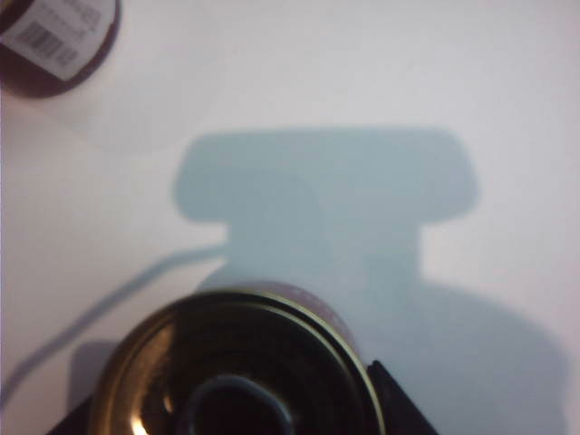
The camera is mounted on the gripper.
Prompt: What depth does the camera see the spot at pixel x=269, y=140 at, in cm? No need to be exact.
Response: 12 cm.

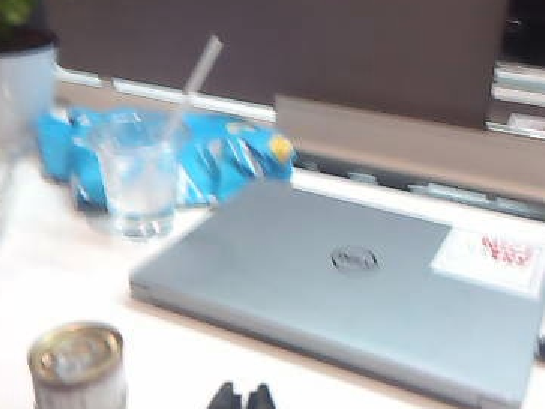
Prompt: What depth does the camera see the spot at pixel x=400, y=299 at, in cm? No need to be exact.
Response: 56 cm.

